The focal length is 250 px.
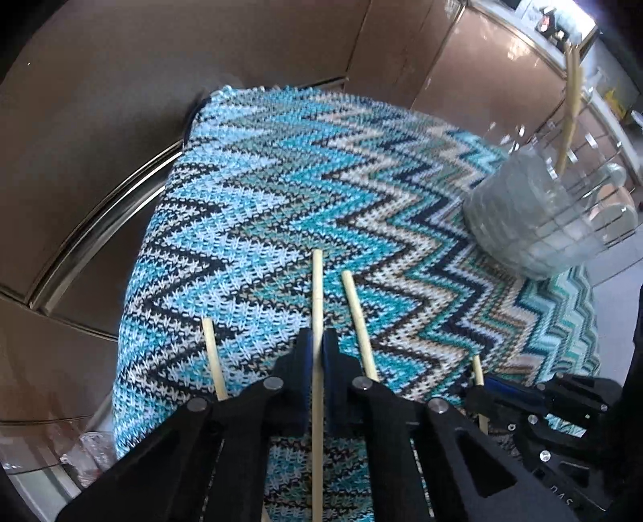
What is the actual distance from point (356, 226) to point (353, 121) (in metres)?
0.121

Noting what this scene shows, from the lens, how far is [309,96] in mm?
205

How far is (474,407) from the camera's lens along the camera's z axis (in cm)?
11.6

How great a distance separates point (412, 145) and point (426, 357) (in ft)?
0.619

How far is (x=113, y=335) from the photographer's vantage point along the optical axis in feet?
0.921

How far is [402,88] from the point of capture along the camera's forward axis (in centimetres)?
58.1

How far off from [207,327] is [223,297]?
0.061ft

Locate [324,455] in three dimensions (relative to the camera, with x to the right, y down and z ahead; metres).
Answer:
(0.003, 0.097, 0.102)

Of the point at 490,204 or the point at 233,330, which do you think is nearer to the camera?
the point at 233,330

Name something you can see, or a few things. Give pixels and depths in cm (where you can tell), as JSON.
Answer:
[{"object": "blue zigzag knitted mat", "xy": [281, 180], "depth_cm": 15.9}, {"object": "metal rail", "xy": [108, 212]}]

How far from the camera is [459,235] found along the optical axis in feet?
0.565

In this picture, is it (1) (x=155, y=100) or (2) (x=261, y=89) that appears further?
(2) (x=261, y=89)

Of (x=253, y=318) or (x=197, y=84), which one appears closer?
(x=253, y=318)

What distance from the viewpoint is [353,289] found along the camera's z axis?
0.448 ft

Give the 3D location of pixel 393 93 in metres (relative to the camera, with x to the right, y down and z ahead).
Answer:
(0.222, -0.523, 0.566)

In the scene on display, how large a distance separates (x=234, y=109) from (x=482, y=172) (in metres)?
0.267

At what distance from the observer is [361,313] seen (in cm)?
13.2

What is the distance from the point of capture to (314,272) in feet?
0.449
